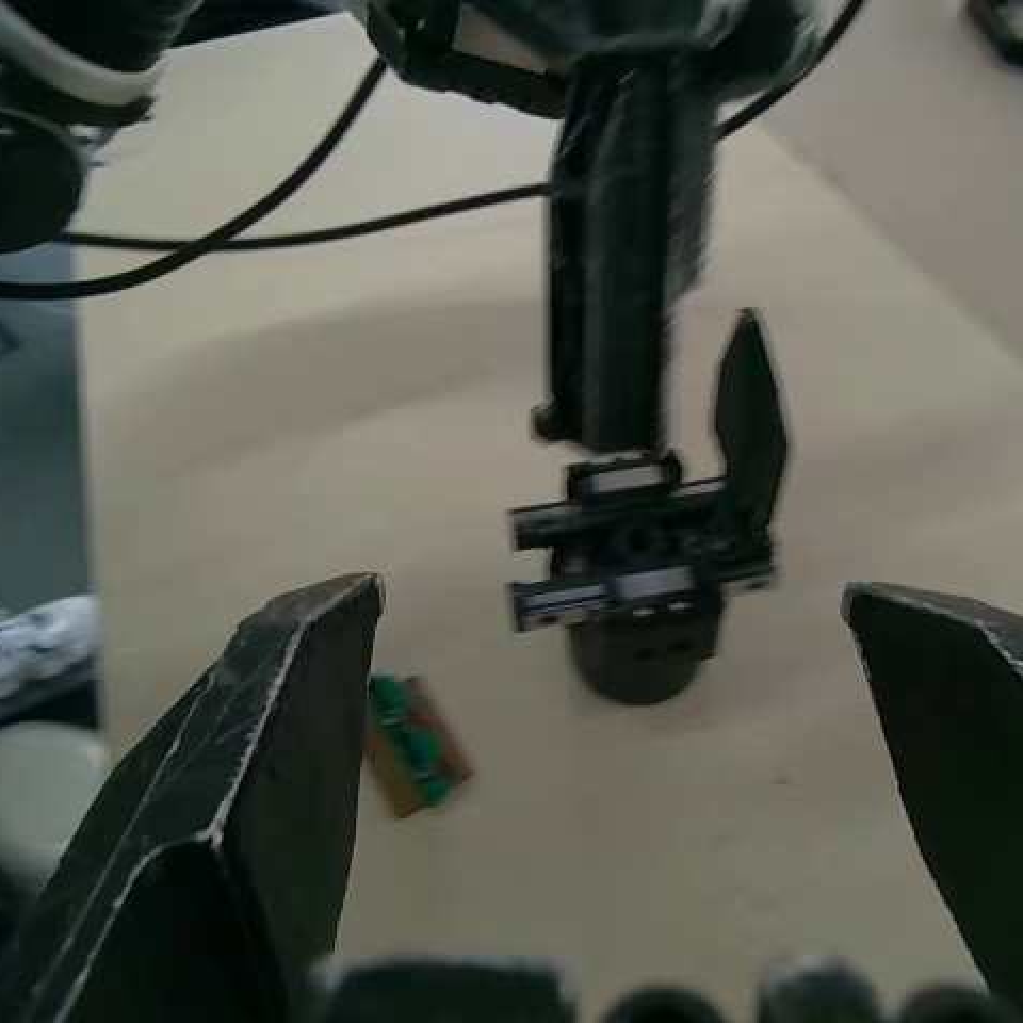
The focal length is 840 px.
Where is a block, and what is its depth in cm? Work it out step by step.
Position in the image: (406, 742)
Opposite edges: (376, 674), (438, 805)
Size in the image = √((438 - 376)² + (805 - 674)²) = 145 px
Actual size ≈ 4.6 cm
Depth = focal length × actual size / size in the image = 840 × 4.6 / 145 = 26.6 cm
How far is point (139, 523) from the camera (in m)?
0.32
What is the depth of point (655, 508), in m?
0.22
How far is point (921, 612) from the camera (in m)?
0.09
